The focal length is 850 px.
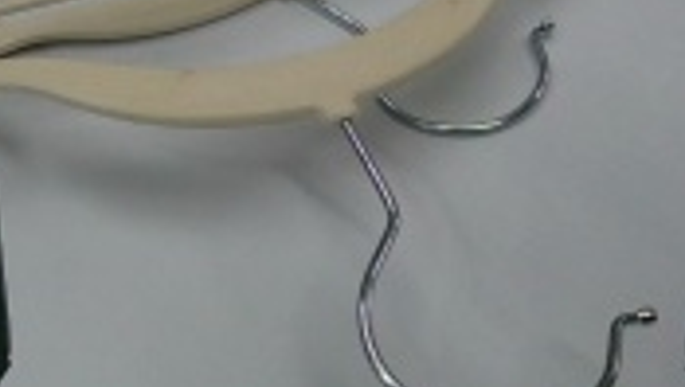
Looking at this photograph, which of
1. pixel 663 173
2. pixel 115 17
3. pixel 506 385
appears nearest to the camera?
pixel 506 385

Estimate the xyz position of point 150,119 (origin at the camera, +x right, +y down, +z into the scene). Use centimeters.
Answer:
(-4.6, -1.8, 19.9)

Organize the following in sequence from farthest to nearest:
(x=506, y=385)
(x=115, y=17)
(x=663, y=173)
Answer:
(x=115, y=17) → (x=663, y=173) → (x=506, y=385)

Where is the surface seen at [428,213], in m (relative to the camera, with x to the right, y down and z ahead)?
(0.019, 0.004, 0.201)

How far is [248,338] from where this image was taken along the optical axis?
0.597ft

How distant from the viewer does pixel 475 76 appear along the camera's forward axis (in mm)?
226

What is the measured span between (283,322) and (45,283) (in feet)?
0.18

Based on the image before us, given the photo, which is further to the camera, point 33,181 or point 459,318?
point 33,181

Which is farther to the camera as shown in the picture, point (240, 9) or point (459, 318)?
point (240, 9)

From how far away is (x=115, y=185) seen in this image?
0.21 meters

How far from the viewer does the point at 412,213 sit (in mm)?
201

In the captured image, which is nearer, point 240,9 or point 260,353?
point 260,353

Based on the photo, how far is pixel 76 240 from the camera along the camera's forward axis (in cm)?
19.8

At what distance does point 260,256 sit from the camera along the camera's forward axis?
194 millimetres

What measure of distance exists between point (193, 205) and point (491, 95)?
3.19 inches

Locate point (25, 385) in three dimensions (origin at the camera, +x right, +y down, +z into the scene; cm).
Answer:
(-6.7, 4.1, 17.6)

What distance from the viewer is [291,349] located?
0.18 metres

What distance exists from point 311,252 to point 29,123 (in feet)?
0.28

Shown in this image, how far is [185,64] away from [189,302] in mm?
75

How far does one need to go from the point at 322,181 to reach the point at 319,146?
0.01 m

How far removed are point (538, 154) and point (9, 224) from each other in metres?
0.13

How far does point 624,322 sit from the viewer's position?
0.18 meters

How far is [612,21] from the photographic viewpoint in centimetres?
23.7
